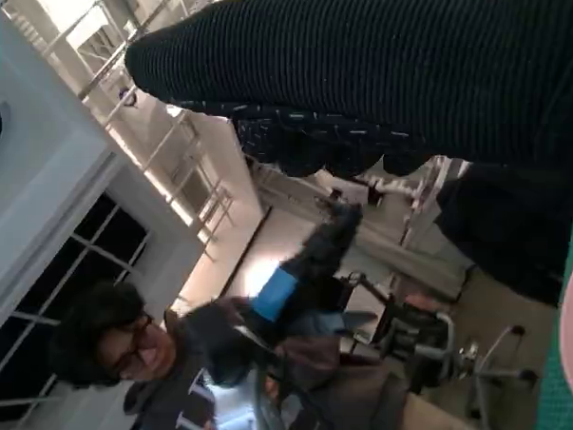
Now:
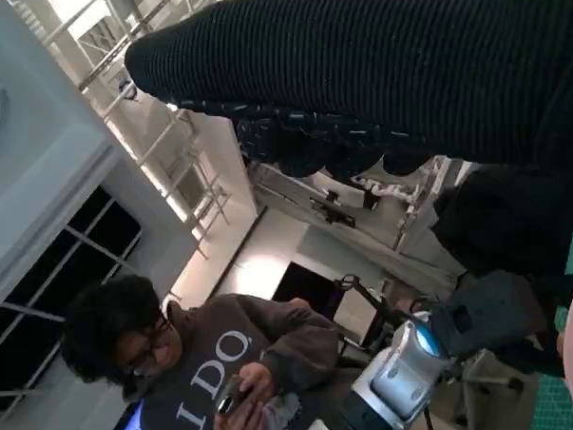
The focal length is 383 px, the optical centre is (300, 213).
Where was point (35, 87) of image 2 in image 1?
[36, 98]
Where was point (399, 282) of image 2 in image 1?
[407, 277]
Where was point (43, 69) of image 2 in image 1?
[43, 80]
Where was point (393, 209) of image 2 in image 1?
[398, 205]
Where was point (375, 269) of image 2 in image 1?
[382, 265]
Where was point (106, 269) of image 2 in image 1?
[114, 276]
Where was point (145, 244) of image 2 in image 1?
[152, 249]
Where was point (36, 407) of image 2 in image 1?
[51, 414]
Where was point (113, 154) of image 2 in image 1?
[116, 161]
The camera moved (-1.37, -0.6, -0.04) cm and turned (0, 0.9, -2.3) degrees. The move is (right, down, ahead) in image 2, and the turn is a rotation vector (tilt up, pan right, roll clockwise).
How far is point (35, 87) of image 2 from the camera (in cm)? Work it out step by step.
Same point in image 1: (36, 98)
Lens distortion: small
With the camera's turn undone = (36, 98) rotated by (0, -0.9, 2.3) degrees = (32, 86)
Shift in x = 32 - 35 = -3 px, too small to triangulate
Estimated depth: about 185.2 cm
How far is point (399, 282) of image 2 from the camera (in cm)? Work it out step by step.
Same point in image 1: (407, 277)
Lens distortion: small
With the camera's turn undone = (407, 277) rotated by (0, -0.9, 2.3) degrees = (398, 281)
Shift in x = 398 - 399 = -1 px, too small to triangulate
Estimated depth: about 437.9 cm
